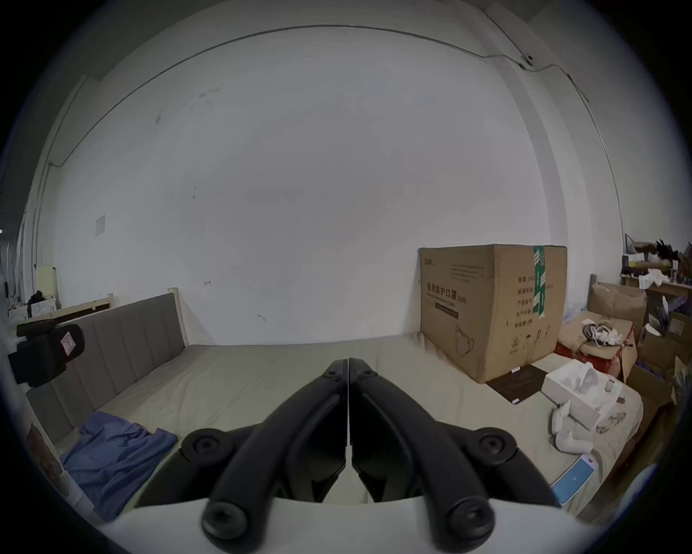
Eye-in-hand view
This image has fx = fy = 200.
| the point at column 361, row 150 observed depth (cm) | 104.4 |
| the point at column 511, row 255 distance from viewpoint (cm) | 52.7 |
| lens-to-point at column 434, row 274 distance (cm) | 96.5 |
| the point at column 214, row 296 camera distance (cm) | 105.9 |
